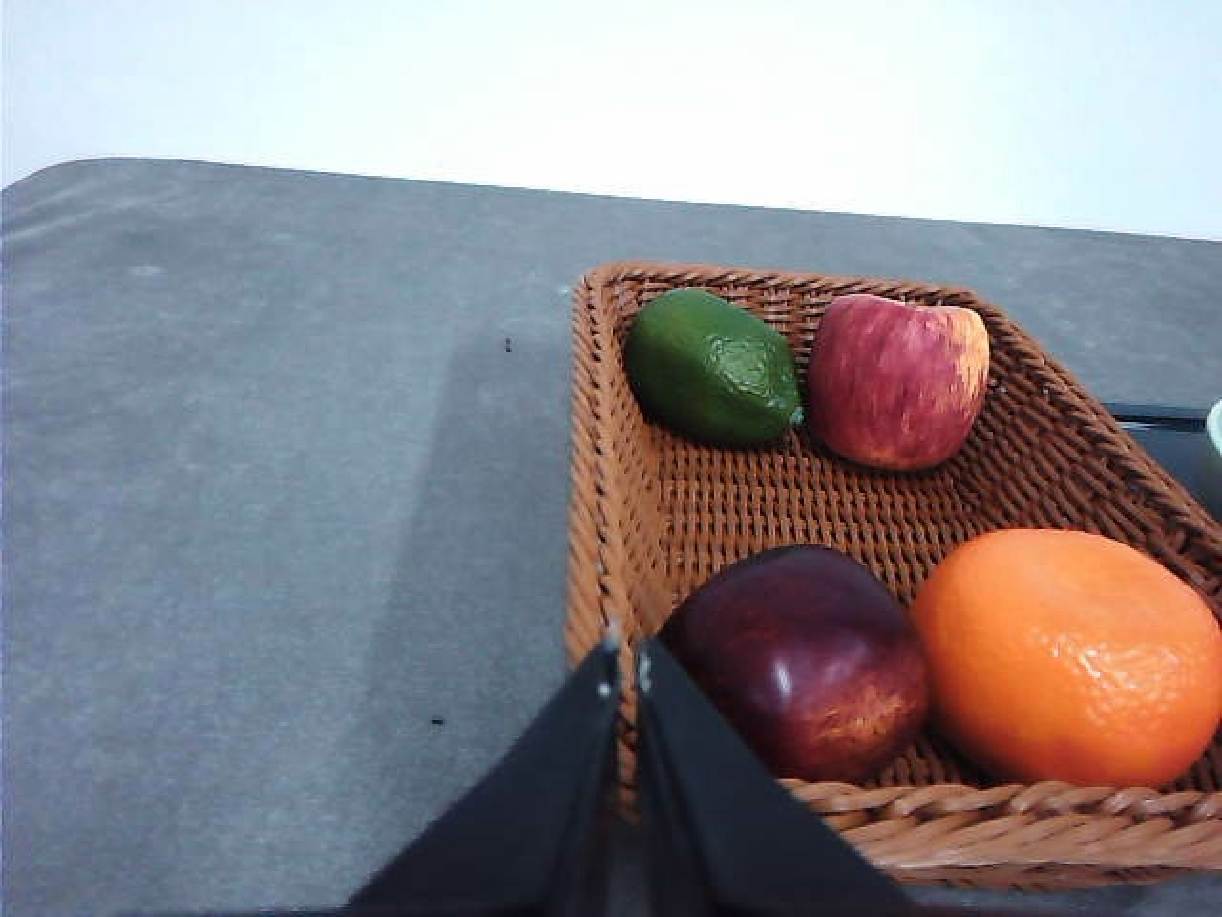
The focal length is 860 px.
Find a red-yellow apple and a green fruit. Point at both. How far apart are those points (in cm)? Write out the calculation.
Red-yellow apple: pixel (898, 373), depth ≈ 33.1 cm
Green fruit: pixel (711, 371), depth ≈ 34.9 cm
Offset across the image ≈ 7.0 cm
Depth offset = 34.9 − 33.1 = 1.8 cm
Total distance = √(offset across the image² + depth offset²) = √(7.0² + 1.8²) = 7.2 cm
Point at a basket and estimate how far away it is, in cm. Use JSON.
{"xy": [669, 507], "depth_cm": 33.5}
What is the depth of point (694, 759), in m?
0.091
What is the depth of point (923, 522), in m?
0.346
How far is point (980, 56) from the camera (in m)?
0.663
